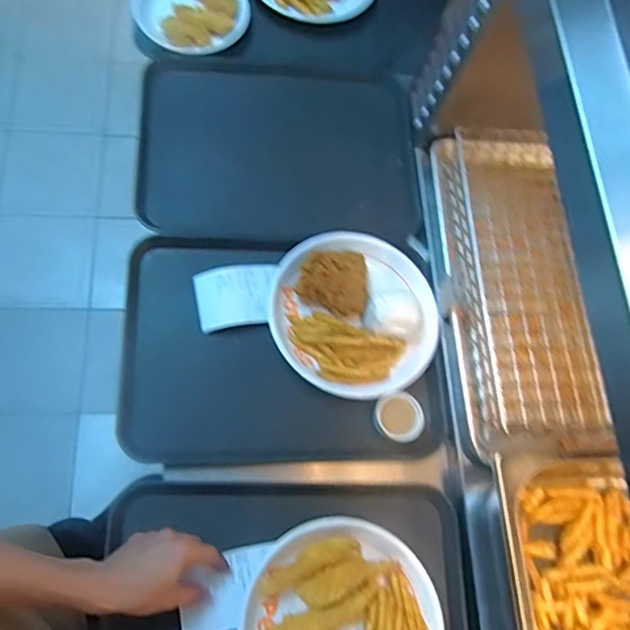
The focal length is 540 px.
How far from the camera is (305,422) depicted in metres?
0.67

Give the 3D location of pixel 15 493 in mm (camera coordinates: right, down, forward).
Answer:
(-736, 438, 1272)

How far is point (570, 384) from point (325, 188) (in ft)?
1.44

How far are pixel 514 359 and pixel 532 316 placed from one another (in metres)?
0.07

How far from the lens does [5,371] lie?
138.7 centimetres

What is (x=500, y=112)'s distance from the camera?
75.8 centimetres

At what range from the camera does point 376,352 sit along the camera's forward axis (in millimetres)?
707

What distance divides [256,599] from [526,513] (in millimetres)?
322

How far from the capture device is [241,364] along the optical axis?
2.271 feet

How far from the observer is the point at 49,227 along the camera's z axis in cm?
152.5

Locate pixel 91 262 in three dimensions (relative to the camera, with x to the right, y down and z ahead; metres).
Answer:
(-0.644, -0.152, 1.509)

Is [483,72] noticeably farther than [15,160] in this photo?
No

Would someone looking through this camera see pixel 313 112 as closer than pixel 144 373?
No

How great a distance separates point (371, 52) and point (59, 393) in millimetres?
1101

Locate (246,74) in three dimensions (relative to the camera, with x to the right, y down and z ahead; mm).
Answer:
(-107, -371, 829)

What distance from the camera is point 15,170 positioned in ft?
5.11

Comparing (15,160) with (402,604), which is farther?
(15,160)

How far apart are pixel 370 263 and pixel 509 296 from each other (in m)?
0.19

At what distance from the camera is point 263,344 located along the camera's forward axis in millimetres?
699

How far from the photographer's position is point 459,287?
0.69 m

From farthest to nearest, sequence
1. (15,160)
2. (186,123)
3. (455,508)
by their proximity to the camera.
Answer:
(15,160)
(186,123)
(455,508)

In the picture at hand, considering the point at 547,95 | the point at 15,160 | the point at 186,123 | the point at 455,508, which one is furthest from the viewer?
the point at 15,160

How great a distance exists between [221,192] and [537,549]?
617mm
